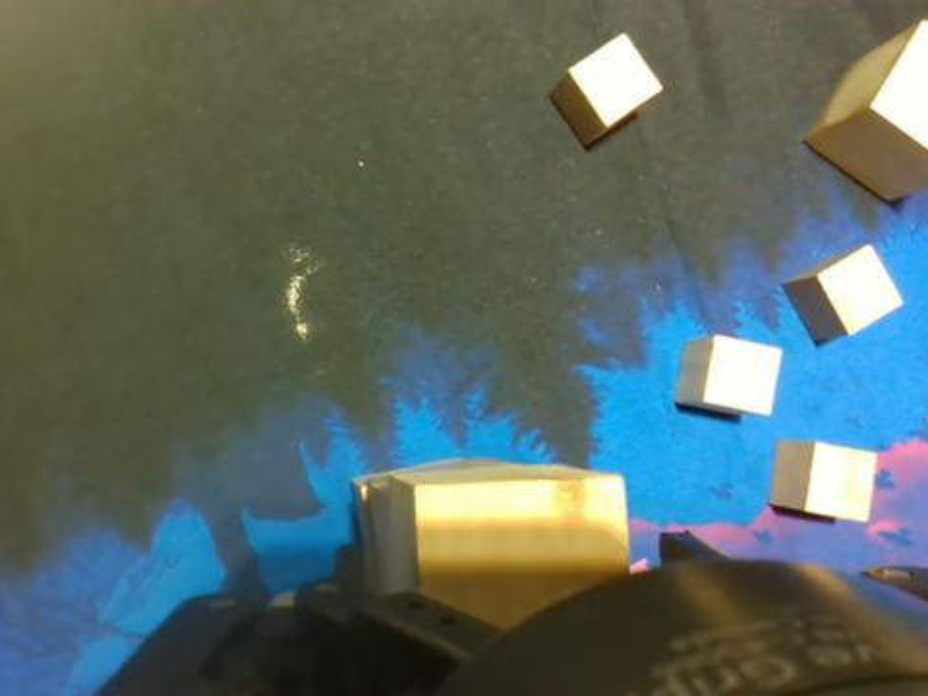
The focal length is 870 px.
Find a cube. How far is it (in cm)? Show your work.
Location: (731, 366)
Edges: (721, 413), (735, 338)
Apparent size = sqrt((735 - 721)**2 + (413 - 338)**2) = 76 px
Actual size ~ 3.2 cm
Depth = focal length * actual size / apparent size = 870 * 3.2 / 76 = 36.6 cm
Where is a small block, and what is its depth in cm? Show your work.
Location: (843, 292)
Edges: (825, 262), (863, 327)
Apparent size = sqrt((863 - 825)**2 + (327 - 262)**2) = 75 px
Actual size ~ 3.3 cm
Depth = focal length * actual size / apparent size = 870 * 3.3 / 75 = 38.3 cm
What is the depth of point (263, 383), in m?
0.384
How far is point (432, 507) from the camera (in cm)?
18.2
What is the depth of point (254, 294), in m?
0.387
